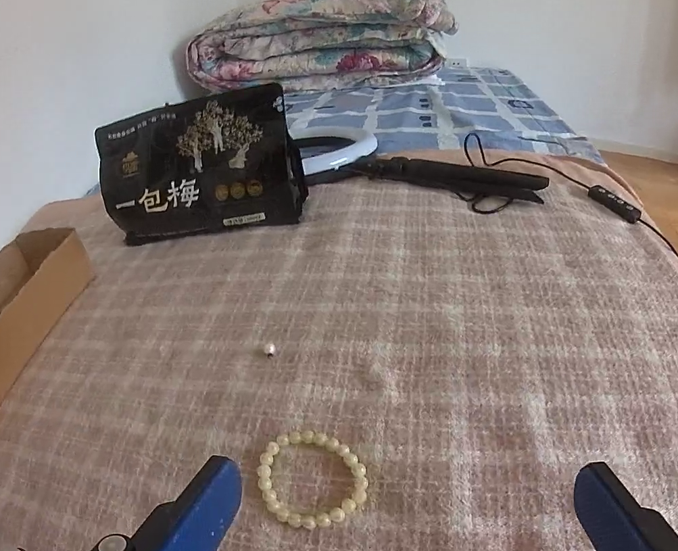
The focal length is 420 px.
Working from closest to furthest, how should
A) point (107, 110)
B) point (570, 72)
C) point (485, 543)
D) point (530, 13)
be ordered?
1. point (485, 543)
2. point (107, 110)
3. point (530, 13)
4. point (570, 72)

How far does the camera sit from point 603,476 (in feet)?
0.255

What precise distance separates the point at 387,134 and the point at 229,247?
0.403 meters

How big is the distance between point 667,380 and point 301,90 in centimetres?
113.4

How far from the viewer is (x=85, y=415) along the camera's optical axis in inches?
10.42

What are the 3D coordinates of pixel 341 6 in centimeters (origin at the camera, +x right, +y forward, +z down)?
(-2.3, 93.4, -71.4)

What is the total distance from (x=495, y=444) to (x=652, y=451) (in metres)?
0.100

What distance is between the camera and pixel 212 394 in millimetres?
264

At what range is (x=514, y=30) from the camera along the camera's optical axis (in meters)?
1.269

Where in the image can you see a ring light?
(344,148)

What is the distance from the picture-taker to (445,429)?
8.54 inches

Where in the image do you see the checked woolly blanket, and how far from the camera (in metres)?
(469, 344), 0.265 metres

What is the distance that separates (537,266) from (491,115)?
0.596m

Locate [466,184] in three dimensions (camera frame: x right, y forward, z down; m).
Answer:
(0.141, 0.449, -0.106)

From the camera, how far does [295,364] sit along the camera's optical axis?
276 mm

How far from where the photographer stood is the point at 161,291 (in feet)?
1.230

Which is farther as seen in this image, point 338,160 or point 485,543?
point 338,160

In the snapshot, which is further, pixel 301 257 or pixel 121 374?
pixel 301 257

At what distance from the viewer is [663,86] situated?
1207 millimetres

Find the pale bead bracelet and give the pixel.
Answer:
(313, 489)
